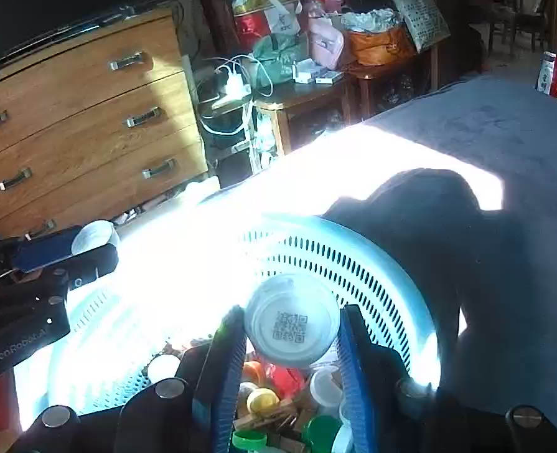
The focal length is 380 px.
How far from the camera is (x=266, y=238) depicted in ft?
1.438

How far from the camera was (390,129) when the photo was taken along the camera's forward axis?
2.637 feet

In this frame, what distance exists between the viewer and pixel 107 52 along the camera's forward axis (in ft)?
3.081

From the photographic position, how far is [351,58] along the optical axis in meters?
1.494

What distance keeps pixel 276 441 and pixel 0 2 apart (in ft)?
4.544

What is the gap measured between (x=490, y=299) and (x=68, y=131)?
1.099 metres

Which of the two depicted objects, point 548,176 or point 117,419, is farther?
point 548,176

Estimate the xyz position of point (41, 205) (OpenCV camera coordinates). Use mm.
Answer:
(-722, -58, 1005)

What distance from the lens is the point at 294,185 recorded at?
67.3 centimetres

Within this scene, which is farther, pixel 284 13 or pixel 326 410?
pixel 284 13

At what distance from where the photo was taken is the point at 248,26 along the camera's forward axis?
133.9 cm

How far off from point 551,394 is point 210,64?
1.421 meters

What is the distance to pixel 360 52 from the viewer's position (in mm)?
1484

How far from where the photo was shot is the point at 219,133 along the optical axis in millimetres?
1336

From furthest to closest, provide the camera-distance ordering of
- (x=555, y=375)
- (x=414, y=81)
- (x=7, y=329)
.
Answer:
(x=414, y=81) → (x=555, y=375) → (x=7, y=329)

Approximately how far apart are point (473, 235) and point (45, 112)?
1.076 m

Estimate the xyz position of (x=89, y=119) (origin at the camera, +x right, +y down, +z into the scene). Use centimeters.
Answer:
(-55.5, -30.8, 99.8)

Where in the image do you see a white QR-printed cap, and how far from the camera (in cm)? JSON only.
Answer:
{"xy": [290, 326], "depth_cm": 11.5}
